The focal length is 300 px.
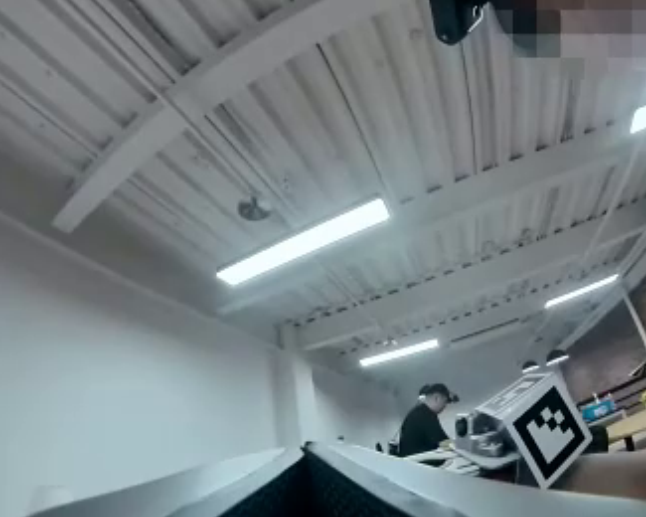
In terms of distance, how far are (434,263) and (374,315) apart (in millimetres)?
944

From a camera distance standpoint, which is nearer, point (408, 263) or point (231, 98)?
point (231, 98)

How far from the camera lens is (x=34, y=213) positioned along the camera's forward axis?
1.413 metres

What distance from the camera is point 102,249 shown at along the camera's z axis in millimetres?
1827

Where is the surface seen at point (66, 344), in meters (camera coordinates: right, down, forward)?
(-1.596, 0.510, 1.450)

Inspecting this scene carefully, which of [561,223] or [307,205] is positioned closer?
[307,205]

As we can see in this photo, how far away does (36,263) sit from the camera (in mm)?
1441

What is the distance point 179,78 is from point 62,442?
6.902 feet

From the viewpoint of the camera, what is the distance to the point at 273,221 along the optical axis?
2.295 metres

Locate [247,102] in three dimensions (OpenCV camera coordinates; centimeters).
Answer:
(-39.6, -84.5, 150.1)

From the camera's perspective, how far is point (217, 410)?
7.791 feet

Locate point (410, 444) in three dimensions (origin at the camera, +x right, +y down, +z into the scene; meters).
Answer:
(0.682, 1.401, 1.983)

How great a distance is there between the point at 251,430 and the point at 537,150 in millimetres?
3554

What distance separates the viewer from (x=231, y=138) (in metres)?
1.649

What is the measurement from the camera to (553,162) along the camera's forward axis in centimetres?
195.0

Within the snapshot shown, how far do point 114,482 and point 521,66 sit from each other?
3.551 m

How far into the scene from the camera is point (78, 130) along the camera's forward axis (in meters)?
1.359

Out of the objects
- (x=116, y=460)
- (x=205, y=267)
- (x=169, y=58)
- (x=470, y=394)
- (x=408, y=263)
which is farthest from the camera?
(x=470, y=394)

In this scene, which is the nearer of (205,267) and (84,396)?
(84,396)

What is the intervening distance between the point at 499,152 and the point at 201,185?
2127 millimetres

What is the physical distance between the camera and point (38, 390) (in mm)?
1182

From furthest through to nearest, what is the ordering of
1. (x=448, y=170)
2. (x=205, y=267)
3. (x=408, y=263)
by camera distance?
(x=408, y=263), (x=205, y=267), (x=448, y=170)

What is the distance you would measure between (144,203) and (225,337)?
157.2 cm
